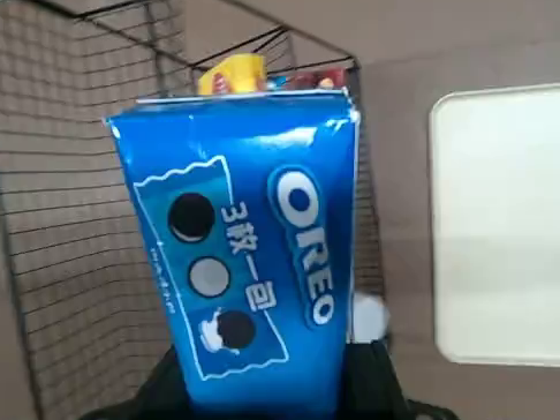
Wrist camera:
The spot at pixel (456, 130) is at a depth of 23.8 inches.
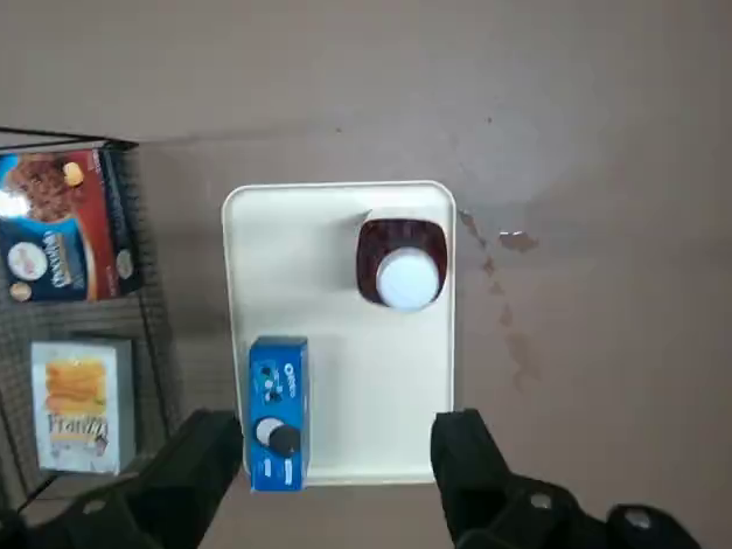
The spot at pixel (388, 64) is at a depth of 19.7 inches.
